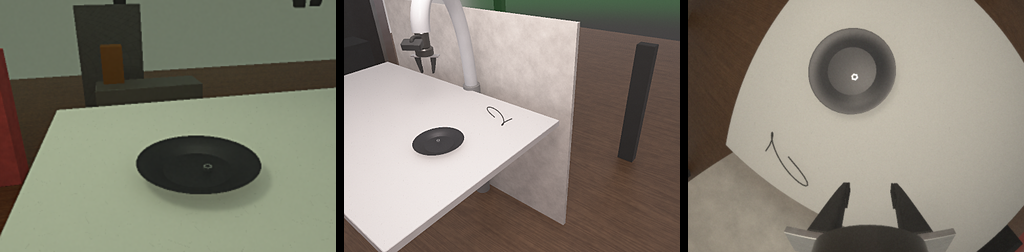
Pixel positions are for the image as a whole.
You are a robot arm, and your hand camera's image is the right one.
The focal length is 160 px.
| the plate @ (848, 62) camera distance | 33.9 cm |
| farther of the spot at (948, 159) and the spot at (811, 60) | The spot at (948, 159) |
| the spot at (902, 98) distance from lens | 35.3 cm |
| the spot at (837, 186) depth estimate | 42.9 cm |
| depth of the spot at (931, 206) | 42.8 cm |
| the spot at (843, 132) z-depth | 38.6 cm |
